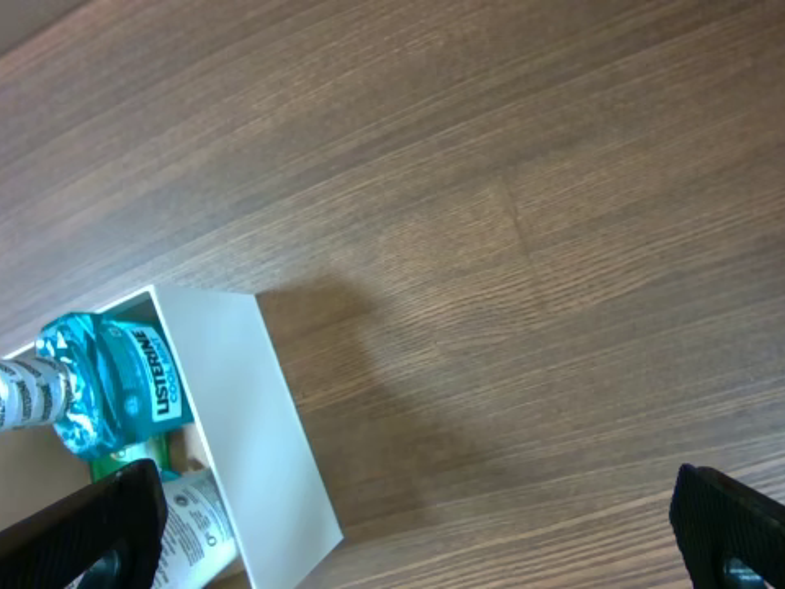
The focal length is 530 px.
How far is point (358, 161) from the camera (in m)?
0.377
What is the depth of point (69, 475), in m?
0.393
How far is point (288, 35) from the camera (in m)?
0.396
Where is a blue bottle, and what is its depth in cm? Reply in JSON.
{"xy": [97, 386], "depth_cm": 26.0}
